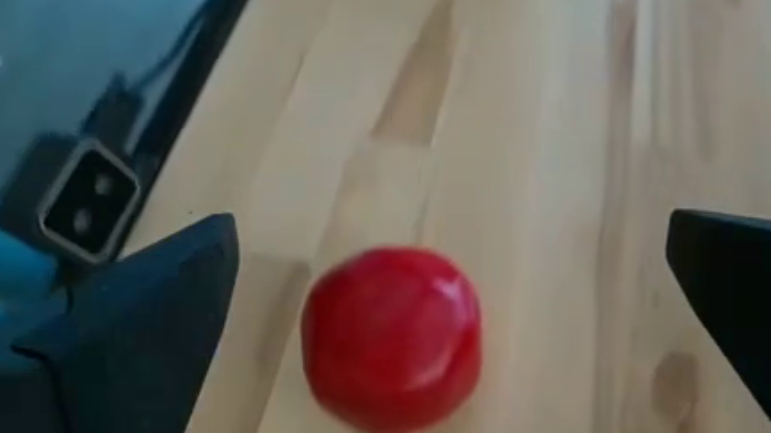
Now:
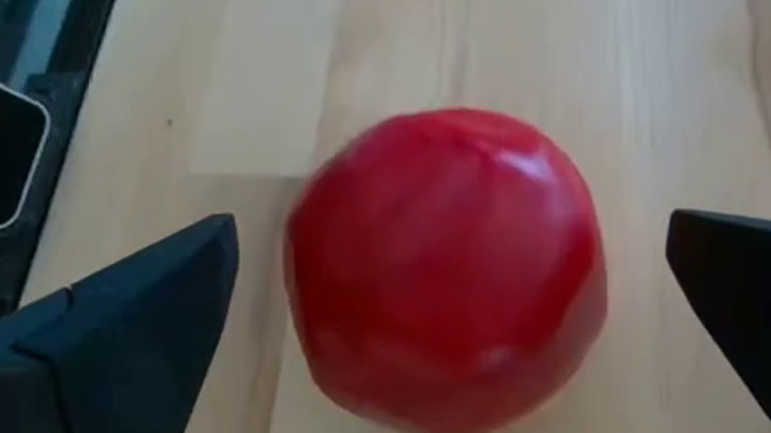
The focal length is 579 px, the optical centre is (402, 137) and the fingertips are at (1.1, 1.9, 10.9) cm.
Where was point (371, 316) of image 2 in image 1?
[351, 360]
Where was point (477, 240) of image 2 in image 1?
[415, 323]
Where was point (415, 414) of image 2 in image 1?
[365, 408]
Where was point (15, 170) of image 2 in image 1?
[111, 219]
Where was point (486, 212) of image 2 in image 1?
[421, 311]
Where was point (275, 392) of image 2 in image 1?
[269, 393]
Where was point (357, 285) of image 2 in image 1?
[346, 343]
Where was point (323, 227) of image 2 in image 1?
[331, 307]
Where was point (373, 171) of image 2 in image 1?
[363, 279]
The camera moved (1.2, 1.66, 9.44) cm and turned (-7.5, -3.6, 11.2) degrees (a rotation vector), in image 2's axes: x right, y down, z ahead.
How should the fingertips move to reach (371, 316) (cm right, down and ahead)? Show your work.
Match in image 1: (351, 360)
Lens distortion: small
Corrected for the turn = (351, 360) rotated by (7.5, 3.6, -11.2) degrees = (424, 279)
Disparity in x = 424 - 371 = 53 px
Pixels from centre = 424 - 402 = 22 px
Depth = (focal length * move right - pixels from centre * move ahead) / disparity = (579 * 1.2 - 22 * 9.44) / 53 = (694.8 - 207.68) / 53 = 487.12 / 53 = 9.2 cm
Right of the camera = (x - centre x) * depth / focal length = (371 - 402) * 9.2 / 579 = -0.5 cm
Down from the camera = (y - centre y) * depth / focal length = (316 - 137) * 9.2 / 579 = 2.8 cm
Offset = (right, down, depth) - fingertips = (-0.5, 2.8, 9.2) - (1.1, 1.9, 10.9) = (-1.6, 0.9, -1.7) cm
Between the fingers? yes
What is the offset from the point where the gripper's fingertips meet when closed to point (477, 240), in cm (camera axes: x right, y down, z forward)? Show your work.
Match in image 1: (415, 323)
Lens distortion: small
Corrected for the turn = (415, 323) rotated by (7.5, 3.6, -11.2) degrees = (478, 234)
Disparity in y = 234 - 240 = -6 px, too small to triangulate
Depth ~ 10.1 cm
Right of the camera = (x - centre x) * depth / focal length = (477 - 402) * 10.1 / 579 = 1.3 cm
Down from the camera = (y - centre y) * depth / focal length = (240 - 137) * 10.1 / 579 = 1.8 cm
Offset = (right, down, depth) - fingertips = (1.3, 1.8, 10.1) - (1.1, 1.9, 10.9) = (0.2, -0.1, -0.8) cm
Between the fingers? yes
